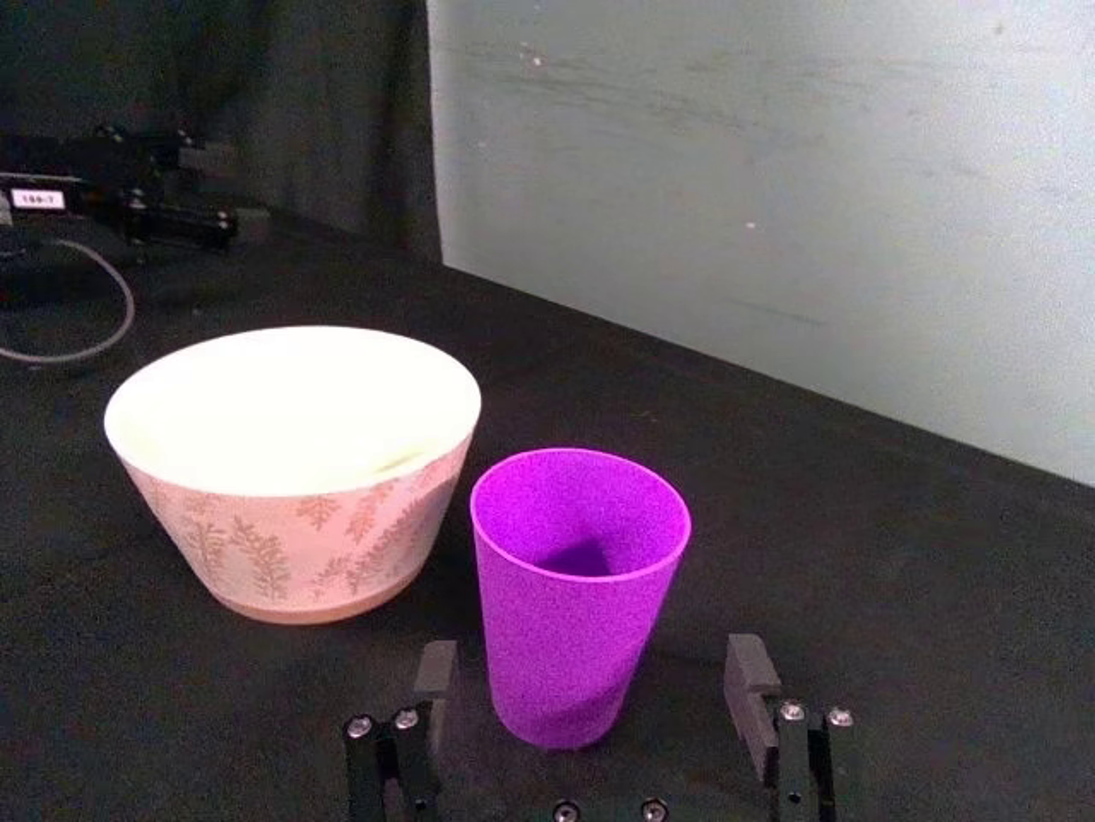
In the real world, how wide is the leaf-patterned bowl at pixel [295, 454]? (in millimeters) 104 mm
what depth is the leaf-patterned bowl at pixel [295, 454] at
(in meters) 0.316 m
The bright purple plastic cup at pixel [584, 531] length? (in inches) 3.7 in
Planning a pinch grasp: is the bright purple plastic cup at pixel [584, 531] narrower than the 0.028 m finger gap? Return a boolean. false
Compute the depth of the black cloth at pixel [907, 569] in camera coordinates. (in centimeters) 31.7 cm
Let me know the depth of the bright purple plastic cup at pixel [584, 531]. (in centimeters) 23.2 cm
